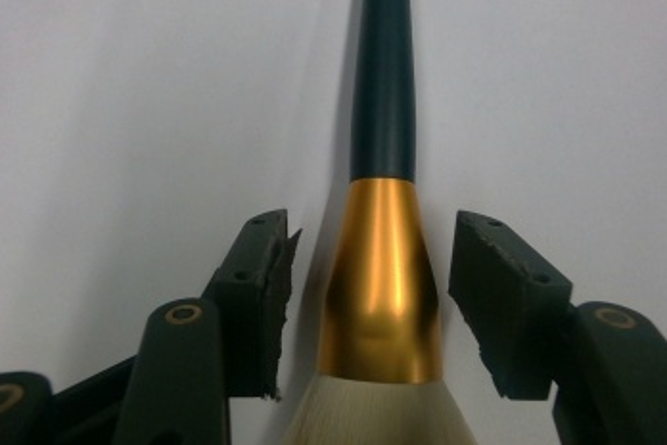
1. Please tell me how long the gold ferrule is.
0.045 m
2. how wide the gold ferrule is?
0.024 m
